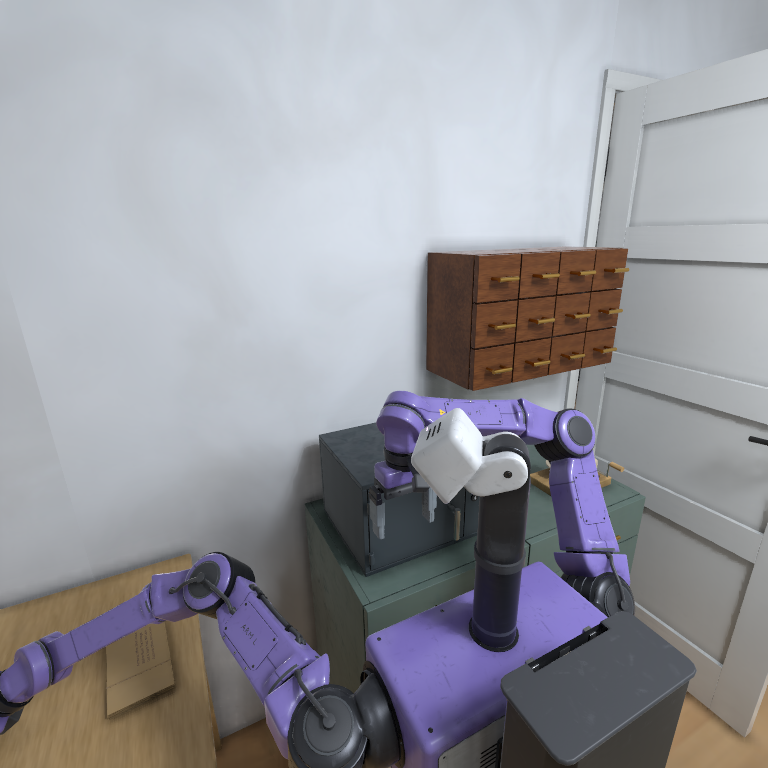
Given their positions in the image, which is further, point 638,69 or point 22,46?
point 638,69

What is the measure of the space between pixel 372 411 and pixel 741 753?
1.589 metres

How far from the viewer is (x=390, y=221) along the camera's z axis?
3.987 ft

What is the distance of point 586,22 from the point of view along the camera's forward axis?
51.75 inches

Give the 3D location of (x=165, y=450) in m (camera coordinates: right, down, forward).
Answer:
(-0.555, 0.169, 1.119)

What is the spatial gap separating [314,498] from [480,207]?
1.021 meters

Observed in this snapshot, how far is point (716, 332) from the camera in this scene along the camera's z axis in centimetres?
131.0

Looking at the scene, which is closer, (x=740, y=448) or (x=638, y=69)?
(x=740, y=448)

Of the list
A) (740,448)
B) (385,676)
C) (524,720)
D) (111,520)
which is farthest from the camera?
(740,448)

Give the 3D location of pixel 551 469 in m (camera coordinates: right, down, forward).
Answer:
(0.322, 0.164, 0.847)

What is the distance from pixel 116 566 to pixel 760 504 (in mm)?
1805

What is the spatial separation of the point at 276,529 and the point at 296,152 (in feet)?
3.407

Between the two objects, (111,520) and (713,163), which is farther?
(713,163)

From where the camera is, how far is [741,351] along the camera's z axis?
4.141 ft

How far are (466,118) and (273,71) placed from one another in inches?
21.13

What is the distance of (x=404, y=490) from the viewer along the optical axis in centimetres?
76.5

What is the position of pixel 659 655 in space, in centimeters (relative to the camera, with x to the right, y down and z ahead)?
(29.7, 29.3, 47.6)

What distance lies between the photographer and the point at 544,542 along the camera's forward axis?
3.859ft

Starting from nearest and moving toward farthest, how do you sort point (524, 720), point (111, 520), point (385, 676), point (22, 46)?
point (524, 720)
point (385, 676)
point (22, 46)
point (111, 520)

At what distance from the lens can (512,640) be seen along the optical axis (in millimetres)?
601

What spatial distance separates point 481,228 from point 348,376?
612mm

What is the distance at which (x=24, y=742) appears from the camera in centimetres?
76.6

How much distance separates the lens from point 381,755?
0.537 meters
